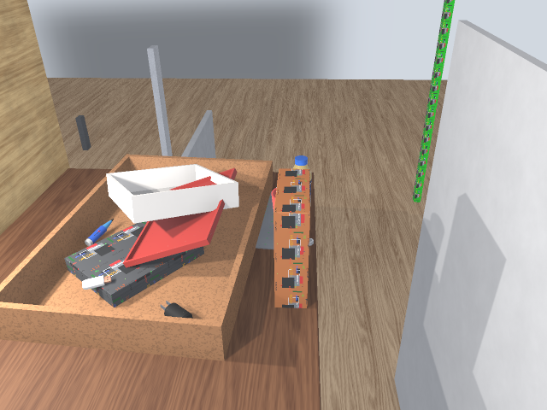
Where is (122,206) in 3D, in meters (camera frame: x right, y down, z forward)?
(-0.305, 0.003, 0.942)

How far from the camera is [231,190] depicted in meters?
0.951

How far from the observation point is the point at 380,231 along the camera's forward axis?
102.97 inches

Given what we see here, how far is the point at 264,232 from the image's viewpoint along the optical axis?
1059 millimetres

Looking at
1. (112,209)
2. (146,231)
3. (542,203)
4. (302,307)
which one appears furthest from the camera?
(112,209)

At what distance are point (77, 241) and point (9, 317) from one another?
27.9 centimetres

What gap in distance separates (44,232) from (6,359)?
0.382 metres

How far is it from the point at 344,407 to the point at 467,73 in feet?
3.929

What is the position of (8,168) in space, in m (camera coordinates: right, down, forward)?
(-0.620, -0.085, 1.093)

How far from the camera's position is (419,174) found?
2.797 metres

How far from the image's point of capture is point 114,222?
1103 millimetres

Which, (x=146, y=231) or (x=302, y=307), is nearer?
(x=302, y=307)

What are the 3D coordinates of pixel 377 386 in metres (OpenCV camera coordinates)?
(0.385, 0.673, 1.728)

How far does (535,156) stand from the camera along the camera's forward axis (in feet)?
2.401

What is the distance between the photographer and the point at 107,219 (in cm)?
111.4

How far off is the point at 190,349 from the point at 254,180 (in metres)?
0.588

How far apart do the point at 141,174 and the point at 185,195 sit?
23.9cm

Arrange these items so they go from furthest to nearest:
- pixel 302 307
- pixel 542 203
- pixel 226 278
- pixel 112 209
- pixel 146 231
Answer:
1. pixel 112 209
2. pixel 146 231
3. pixel 226 278
4. pixel 302 307
5. pixel 542 203

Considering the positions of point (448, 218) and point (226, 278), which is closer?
point (226, 278)

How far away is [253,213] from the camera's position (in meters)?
0.992

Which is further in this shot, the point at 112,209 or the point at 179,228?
the point at 112,209

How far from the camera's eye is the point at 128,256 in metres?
0.908

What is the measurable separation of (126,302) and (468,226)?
0.725 meters
